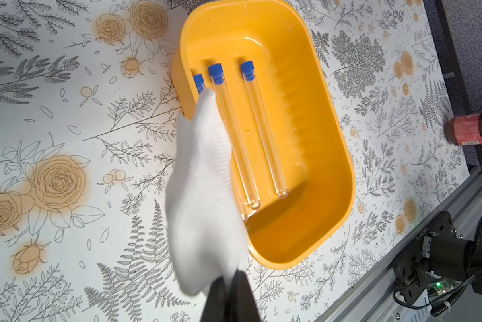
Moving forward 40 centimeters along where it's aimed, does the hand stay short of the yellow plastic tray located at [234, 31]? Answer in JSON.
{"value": false}
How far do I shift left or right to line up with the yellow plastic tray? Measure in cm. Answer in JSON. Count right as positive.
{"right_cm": 1.0}
